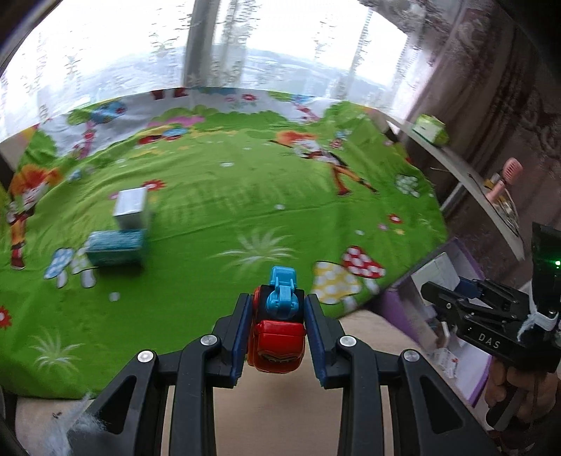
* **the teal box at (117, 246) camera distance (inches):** 6.7
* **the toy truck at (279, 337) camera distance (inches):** 3.9
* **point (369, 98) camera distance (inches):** 25.4
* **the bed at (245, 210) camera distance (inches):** 10.9
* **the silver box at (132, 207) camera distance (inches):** 7.5
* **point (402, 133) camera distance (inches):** 32.0
